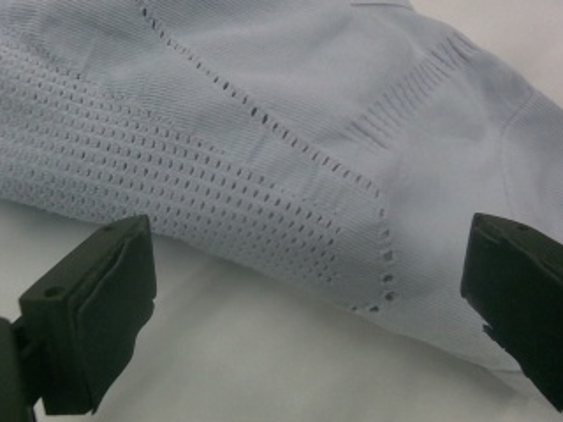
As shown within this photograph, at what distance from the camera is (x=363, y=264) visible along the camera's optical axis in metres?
0.111

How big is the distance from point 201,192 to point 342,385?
0.099 m

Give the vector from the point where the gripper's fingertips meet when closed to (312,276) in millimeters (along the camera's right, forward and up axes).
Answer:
(3, 3, -13)

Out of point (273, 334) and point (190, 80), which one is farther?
point (273, 334)

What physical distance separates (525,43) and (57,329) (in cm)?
35.6

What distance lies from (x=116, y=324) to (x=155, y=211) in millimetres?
35

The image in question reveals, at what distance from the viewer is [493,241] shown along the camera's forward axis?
0.080 m

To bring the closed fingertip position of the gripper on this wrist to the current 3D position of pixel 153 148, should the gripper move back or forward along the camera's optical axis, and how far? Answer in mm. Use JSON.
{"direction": "back", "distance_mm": 19}

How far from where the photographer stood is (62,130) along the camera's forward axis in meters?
0.112

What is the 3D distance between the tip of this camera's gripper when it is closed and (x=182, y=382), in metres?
0.068

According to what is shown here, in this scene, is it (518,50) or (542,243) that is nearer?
(542,243)

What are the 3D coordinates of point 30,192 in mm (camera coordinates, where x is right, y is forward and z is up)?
(-80, 119, 6)

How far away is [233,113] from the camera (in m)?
0.101

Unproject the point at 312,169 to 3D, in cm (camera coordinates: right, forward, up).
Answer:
(0.8, 10.2, 1.1)

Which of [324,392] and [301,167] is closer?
[301,167]

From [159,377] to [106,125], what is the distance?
85 millimetres

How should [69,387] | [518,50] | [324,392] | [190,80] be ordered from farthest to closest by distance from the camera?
1. [518,50]
2. [324,392]
3. [190,80]
4. [69,387]

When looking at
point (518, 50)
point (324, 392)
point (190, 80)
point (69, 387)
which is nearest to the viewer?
point (69, 387)

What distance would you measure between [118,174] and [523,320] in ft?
0.313

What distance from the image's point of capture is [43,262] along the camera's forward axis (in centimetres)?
13.1

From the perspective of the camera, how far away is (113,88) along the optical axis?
10.8 centimetres

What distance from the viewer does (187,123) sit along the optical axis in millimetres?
97

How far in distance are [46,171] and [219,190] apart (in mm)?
60

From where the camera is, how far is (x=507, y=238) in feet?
0.256

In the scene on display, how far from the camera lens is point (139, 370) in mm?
128

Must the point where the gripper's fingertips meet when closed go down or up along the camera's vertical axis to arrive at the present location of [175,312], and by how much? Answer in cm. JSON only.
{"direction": "down", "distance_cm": 3.0}

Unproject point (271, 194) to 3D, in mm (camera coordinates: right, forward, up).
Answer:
(-3, 97, 4)
